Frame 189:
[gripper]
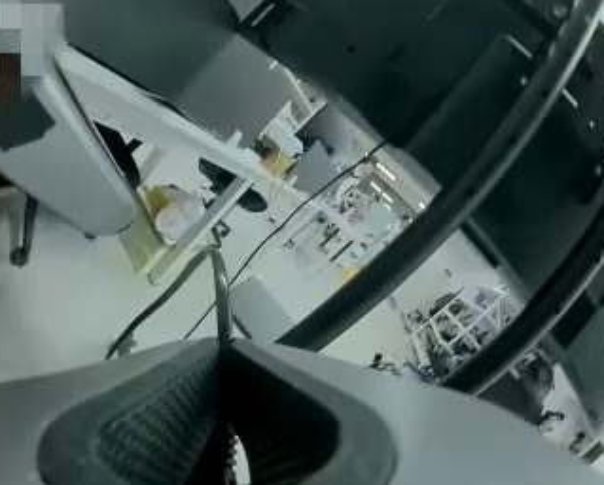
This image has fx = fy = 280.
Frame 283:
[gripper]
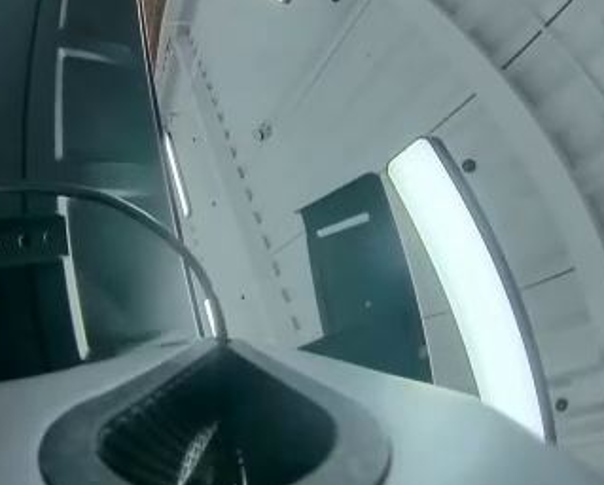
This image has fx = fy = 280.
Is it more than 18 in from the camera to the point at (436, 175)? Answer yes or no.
Yes.
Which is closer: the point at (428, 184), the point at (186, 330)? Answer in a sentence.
That's the point at (186, 330).
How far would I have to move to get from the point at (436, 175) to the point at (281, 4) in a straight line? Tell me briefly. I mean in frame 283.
65.7 in or so.
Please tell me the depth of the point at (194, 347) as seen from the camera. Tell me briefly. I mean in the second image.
Approximately 3.9 in.
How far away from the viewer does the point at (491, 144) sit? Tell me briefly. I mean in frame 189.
13.6 in or so.
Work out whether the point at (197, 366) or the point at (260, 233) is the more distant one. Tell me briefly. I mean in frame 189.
the point at (260, 233)
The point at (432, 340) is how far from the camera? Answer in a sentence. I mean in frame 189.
It's 165.5 in away.
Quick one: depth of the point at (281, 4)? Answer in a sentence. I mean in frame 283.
The depth is 61.1 in.
